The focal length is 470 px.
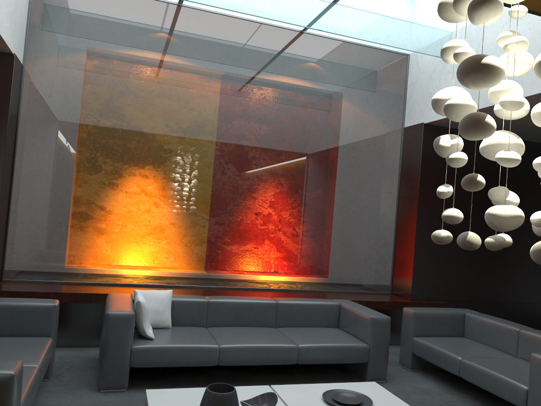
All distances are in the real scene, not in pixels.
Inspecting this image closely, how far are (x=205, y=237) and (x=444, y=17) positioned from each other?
4392 millimetres

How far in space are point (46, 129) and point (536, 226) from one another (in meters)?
5.14

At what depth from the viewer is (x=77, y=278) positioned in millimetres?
5432

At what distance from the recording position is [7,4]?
4.39m

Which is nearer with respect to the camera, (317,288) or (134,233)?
(134,233)

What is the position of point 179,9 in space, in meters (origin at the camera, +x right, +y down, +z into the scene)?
(-1.12, -2.39, 5.81)

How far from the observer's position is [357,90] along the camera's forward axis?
6.59 metres

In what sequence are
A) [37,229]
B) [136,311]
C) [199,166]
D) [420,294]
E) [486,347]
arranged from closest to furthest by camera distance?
[136,311] → [486,347] → [37,229] → [199,166] → [420,294]

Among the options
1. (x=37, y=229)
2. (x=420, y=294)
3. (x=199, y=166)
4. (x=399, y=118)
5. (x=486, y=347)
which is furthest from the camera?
(x=399, y=118)

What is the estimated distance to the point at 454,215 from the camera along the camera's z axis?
1.69 metres

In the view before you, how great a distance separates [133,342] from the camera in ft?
13.2

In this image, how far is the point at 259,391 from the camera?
12.3ft

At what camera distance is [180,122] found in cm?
581

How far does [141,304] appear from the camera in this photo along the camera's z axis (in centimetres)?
408

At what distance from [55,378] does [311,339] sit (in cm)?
234

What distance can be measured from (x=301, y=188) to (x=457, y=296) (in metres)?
2.66

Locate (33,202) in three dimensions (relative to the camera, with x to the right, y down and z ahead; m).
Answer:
(-2.67, -0.01, 5.29)

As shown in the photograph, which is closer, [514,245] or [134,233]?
[134,233]

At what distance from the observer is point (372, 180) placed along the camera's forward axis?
6652 mm

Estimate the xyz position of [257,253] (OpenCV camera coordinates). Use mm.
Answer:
(-169, 658, 6114)

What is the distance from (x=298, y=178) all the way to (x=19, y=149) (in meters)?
3.37

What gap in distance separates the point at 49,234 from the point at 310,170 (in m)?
3.33

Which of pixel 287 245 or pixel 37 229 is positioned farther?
pixel 287 245
